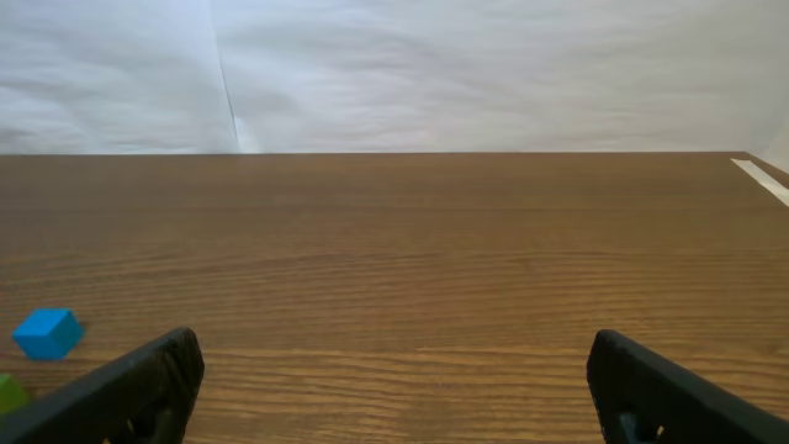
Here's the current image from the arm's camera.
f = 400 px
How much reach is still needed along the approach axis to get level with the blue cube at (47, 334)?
approximately 14.3 cm
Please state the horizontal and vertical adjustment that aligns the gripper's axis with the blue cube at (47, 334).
left 25.6 cm / down 13.6 cm
